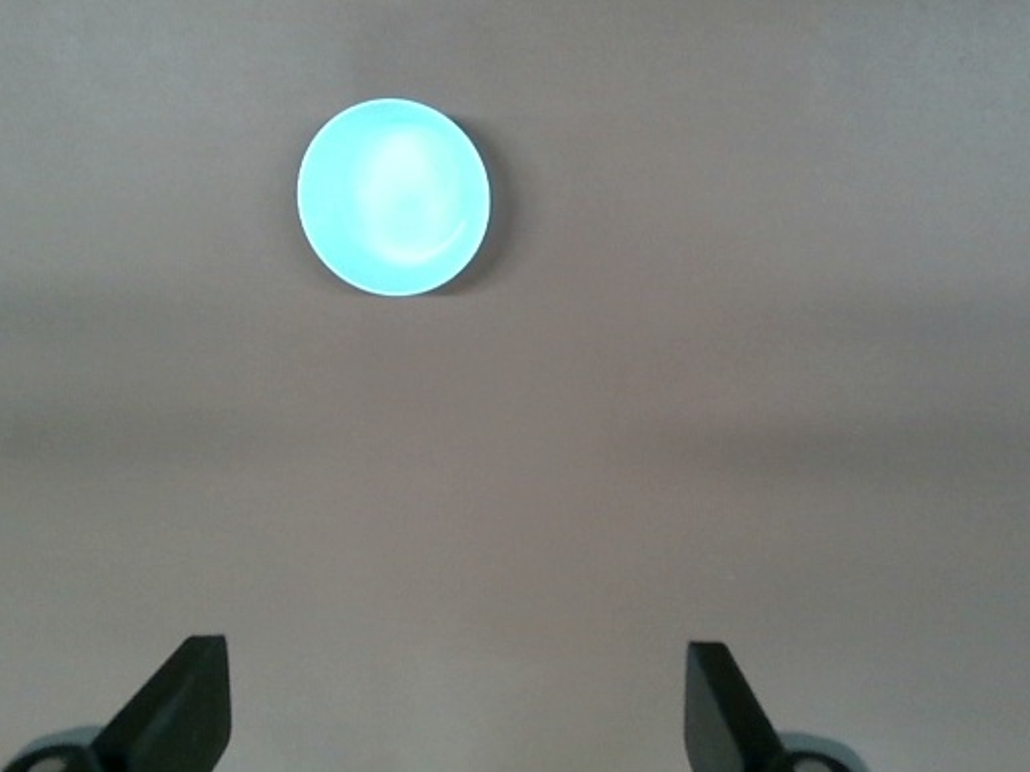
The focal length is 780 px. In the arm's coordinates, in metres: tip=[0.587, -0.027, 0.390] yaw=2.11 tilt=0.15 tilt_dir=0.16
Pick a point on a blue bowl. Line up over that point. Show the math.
Blue bowl: at (393, 181)
Going straight down, the gripper lands at: (526, 317)
Gap right in the picture ~ -0.088 m
Gap up in the picture ~ 0.093 m
Picture right, in the arm's axes = (cos(yaw), sin(yaw)) = (cos(2.11), sin(2.11)) = (-0.513, 0.858)
Picture up, in the arm's axes = (-sin(yaw), cos(yaw)) = (-0.858, -0.513)
Move = gap right * picture right + gap up * picture up = -0.088 * (-0.513, 0.858) + 0.093 * (-0.858, -0.513) = (-0.035, -0.123) m
New position = tip + move = (0.587, -0.027) + (-0.035, -0.123) = (0.552, -0.150) m
Length of the move = sqrt((-0.035)**2 + (-0.123)**2) = 0.128 m
Already lined up (within 0.02 m)? 0.128 >= 0.02, so no
